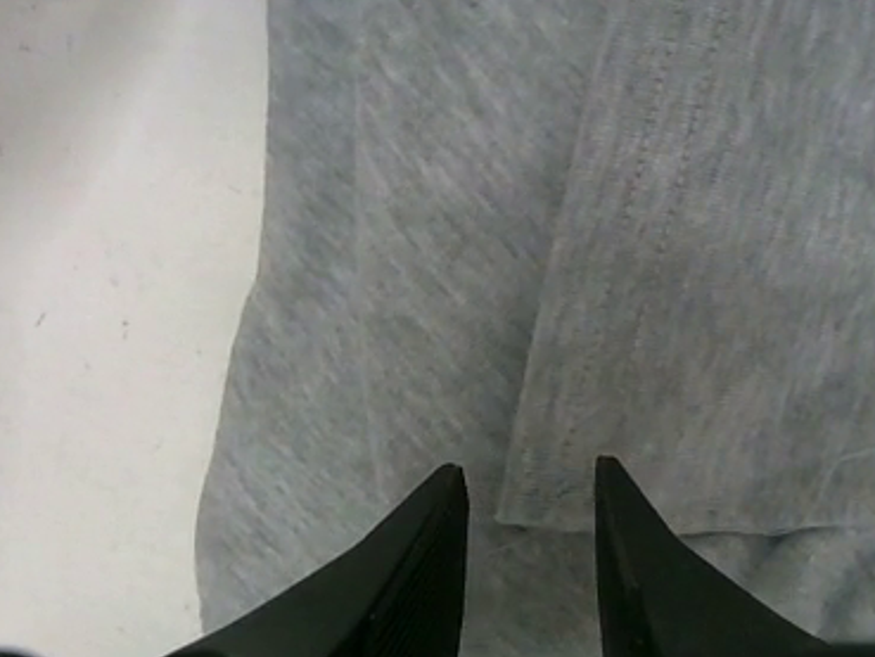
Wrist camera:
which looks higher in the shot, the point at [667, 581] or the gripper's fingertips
the gripper's fingertips
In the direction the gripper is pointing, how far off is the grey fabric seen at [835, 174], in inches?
1.8in
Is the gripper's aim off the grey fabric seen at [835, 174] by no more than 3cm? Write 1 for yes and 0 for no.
0
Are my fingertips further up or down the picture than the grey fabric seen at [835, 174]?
down
